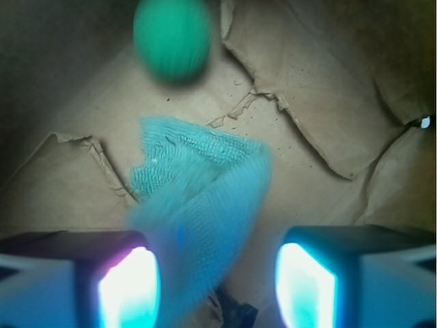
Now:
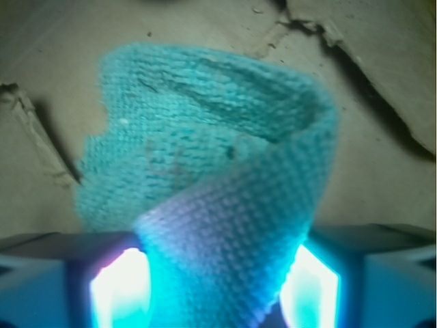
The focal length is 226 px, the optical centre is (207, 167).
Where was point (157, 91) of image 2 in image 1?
[175, 145]
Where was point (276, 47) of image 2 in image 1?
[248, 108]
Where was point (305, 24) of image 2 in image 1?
[266, 95]
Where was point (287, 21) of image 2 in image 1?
[255, 93]
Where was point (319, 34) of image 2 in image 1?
[276, 98]
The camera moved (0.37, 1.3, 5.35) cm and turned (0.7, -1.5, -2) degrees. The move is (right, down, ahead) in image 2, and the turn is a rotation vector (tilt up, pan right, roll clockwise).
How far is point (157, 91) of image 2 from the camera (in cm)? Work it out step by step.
In image 1: (175, 145)
Lens distortion: small
Without the rotation = (175, 145) rotated by (-0.7, 1.5, 2) degrees = (182, 147)
Disparity in y = 147 - 91 = 56 px
Pixels from centre = 147 - 167 = -20 px
Depth = (focal length · move down - pixels from centre · move ahead) / disparity = (226 · 1.3 - (-20) · 5.35) / 56 = (293.8 - (-107)) / 56 = 400.8 / 56 = 7.2 cm
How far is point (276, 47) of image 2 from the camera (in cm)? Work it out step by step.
In image 1: (248, 108)
Lens distortion: small
Without the rotation = (248, 108) rotated by (-0.7, 1.5, 2) degrees = (256, 112)
Disparity in y = 112 - 47 = 65 px
Pixels from centre = 112 - 167 = -55 px
Depth = (focal length · move down - pixels from centre · move ahead) / disparity = (226 · 1.3 - (-55) · 5.35) / 65 = (293.8 - (-294.25)) / 65 = 588.05 / 65 = 9.0 cm
